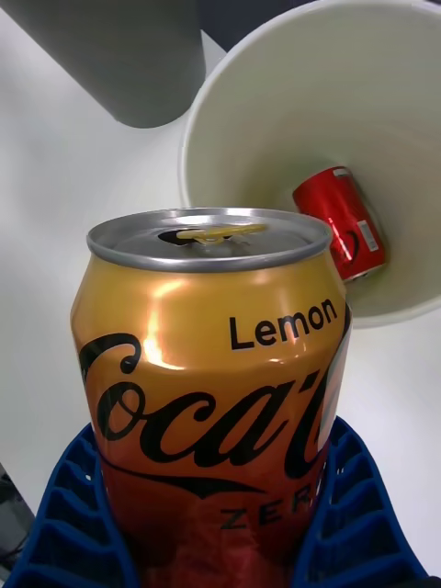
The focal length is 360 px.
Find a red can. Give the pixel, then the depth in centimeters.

column 342, row 222, 37 cm

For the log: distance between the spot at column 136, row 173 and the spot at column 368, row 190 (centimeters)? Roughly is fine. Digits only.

30

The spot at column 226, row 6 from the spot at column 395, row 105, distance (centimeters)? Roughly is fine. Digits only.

37

